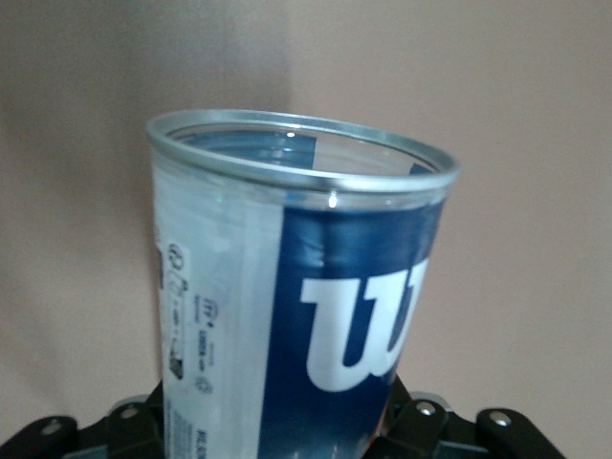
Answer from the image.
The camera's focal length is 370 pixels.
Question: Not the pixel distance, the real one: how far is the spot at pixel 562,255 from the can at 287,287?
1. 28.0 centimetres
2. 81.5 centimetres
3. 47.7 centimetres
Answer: 1

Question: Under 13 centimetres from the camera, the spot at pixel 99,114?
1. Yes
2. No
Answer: 2

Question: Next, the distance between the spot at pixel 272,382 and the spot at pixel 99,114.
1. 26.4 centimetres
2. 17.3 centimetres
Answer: 2

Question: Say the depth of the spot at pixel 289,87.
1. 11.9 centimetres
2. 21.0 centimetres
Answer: 2

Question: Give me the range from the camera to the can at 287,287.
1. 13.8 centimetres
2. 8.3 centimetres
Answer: 2

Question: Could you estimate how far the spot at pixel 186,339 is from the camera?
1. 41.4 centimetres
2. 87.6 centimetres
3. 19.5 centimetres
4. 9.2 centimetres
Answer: 4

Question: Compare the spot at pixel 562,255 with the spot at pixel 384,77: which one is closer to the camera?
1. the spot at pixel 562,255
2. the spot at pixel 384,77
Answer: 2

